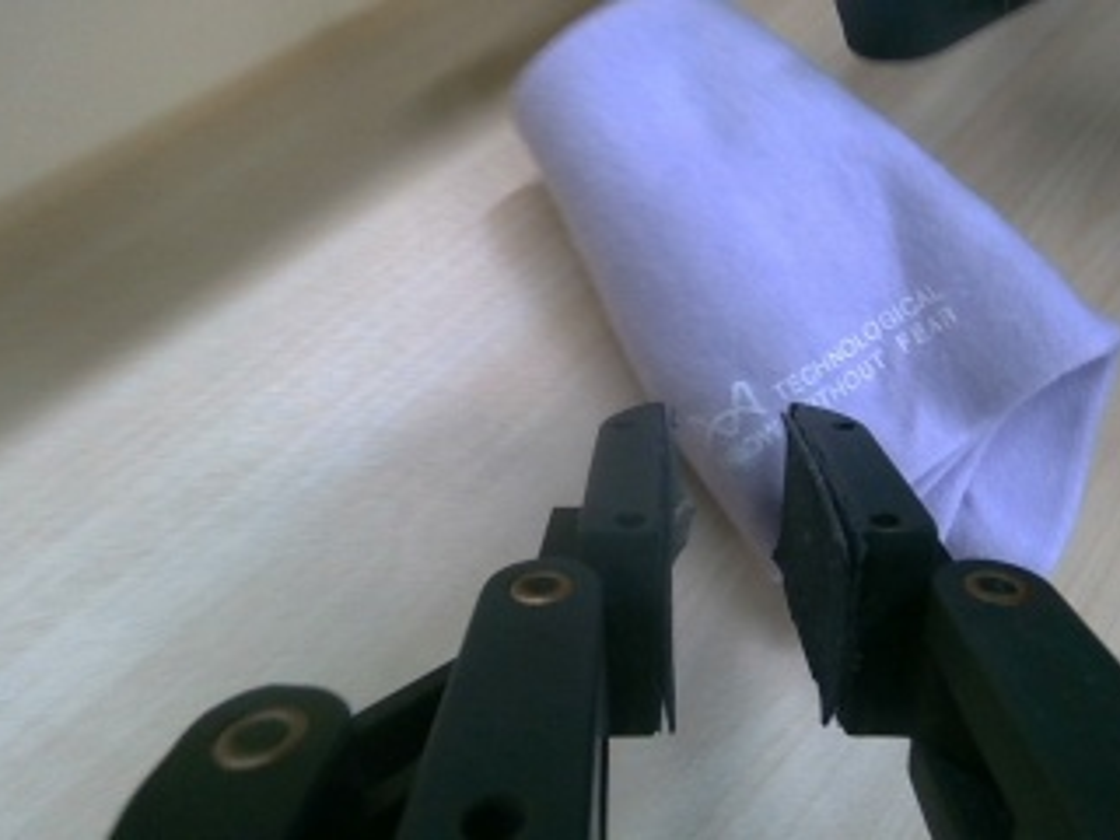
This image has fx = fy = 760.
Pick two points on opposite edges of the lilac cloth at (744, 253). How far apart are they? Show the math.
Real size ≈ 10.4 cm
Opposite edges: (541, 58), (1058, 555)
Size in pixels = √((1058 - 541)² + (555 - 58)²) = 717 px
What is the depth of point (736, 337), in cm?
9.8
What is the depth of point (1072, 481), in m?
0.112
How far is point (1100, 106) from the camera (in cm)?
20.2
